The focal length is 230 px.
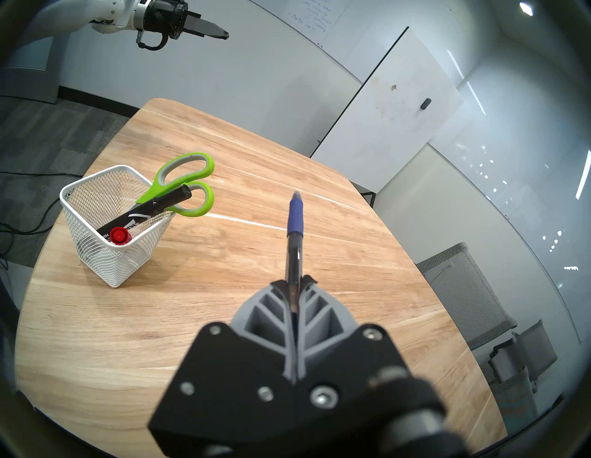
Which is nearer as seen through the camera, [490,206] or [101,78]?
[101,78]

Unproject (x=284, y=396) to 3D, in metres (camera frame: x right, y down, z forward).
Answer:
(-0.002, 0.041, 0.048)

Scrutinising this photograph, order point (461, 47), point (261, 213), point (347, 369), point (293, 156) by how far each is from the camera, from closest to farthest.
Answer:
point (347, 369), point (261, 213), point (293, 156), point (461, 47)

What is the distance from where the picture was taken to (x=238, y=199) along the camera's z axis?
52.1cm

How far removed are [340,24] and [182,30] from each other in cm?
193.2

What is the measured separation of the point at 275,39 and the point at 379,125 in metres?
1.255

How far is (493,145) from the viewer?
6.711ft

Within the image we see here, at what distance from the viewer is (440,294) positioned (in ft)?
3.185

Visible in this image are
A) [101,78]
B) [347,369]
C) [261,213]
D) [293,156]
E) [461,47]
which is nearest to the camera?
[347,369]

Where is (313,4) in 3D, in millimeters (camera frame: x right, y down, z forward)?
(162, -1708, 1465)

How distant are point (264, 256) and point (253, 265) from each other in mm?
37

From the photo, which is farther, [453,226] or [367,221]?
[453,226]

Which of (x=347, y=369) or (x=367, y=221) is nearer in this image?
(x=347, y=369)

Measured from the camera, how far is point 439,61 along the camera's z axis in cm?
207.6

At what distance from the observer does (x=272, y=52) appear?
5.566 ft

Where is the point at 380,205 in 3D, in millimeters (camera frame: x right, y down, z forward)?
(1230, -256, 3093)

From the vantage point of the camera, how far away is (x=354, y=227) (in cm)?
78.6

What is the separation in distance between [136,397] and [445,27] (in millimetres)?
3222

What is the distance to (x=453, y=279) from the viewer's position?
0.953 m

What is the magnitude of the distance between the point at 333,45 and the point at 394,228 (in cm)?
217.5

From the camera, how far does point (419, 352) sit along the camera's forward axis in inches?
20.15

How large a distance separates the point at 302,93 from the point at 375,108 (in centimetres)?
70.8

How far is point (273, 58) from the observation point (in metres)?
1.739
